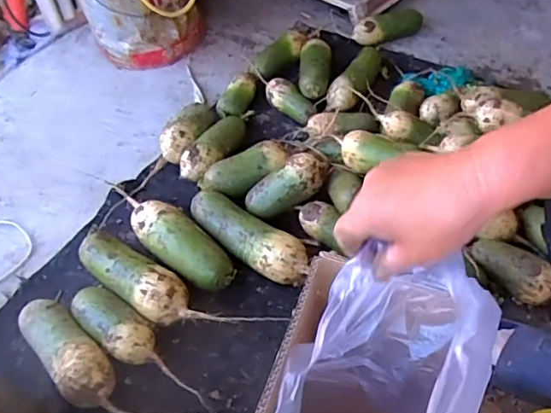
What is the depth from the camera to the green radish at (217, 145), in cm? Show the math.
Edge pixels: (179, 173), (245, 119)
True size across the line of sight: about 17.3 cm
Apparent size = sqrt((245 - 179)^2 + (173 - 119)^2) = 85 px
Focal length: about 500 px
Depth = focal length * true size / apparent size = 500 * 17.3 / 85 = 101.8 cm
